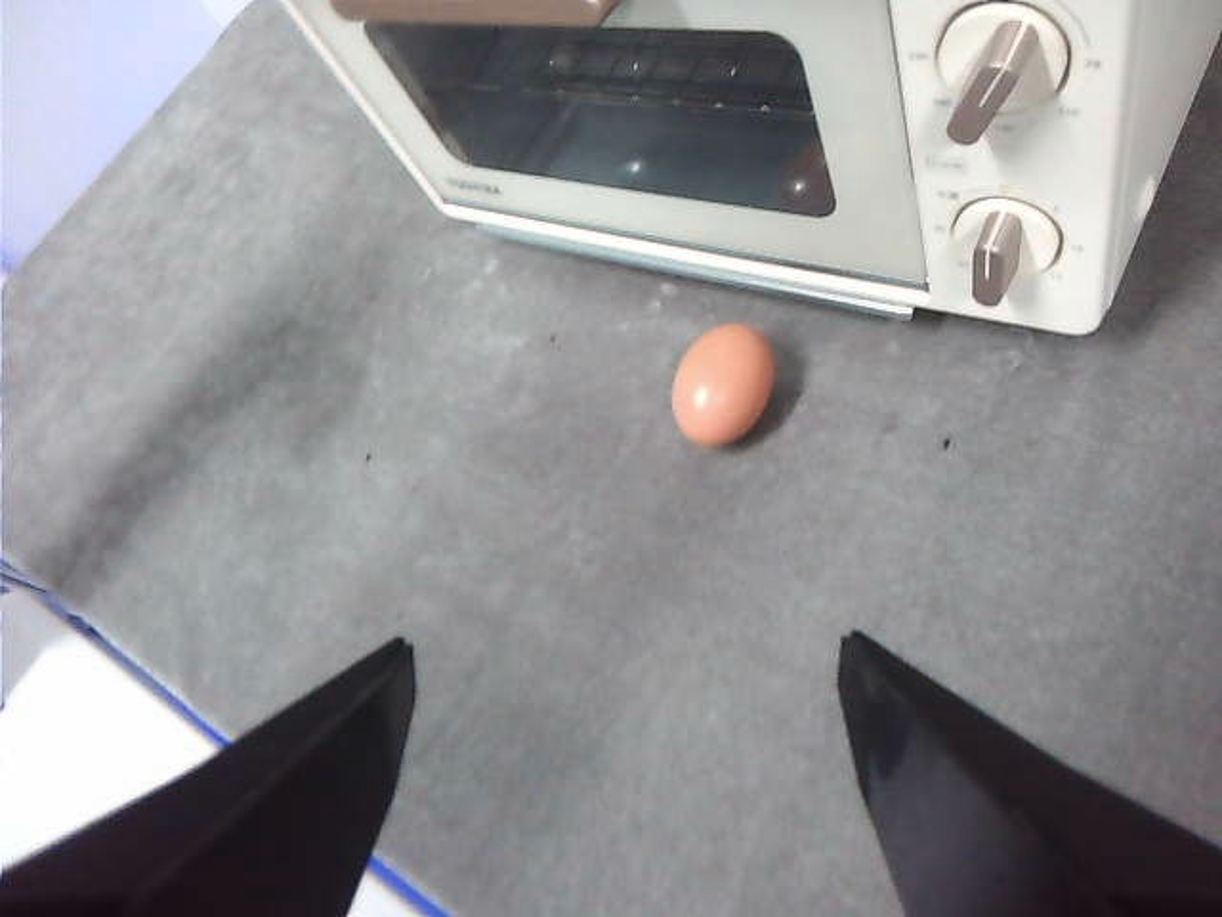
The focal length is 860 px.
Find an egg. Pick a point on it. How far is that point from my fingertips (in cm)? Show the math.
Where the fingertips would meet: at (633, 662), depth ≈ 12.3 cm
Egg: at (728, 367), depth ≈ 37.7 cm
Forward = object depth - fingertip depth = 37.7 - 12.3 = 25.4 cm
Right of the fingertips ≈ 4.4 cm
Down from the fingertips ≈ -6.8 cm
Total distance = sqrt(forward^2 + right^2 + down^2) = sqrt(25.4^2 + 4.4^2 + (-6.8)^2) = 26.7 cm
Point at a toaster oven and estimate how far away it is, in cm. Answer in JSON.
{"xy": [892, 157], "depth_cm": 30.1}
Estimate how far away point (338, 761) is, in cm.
9.5
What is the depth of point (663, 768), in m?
0.338
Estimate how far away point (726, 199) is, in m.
0.383
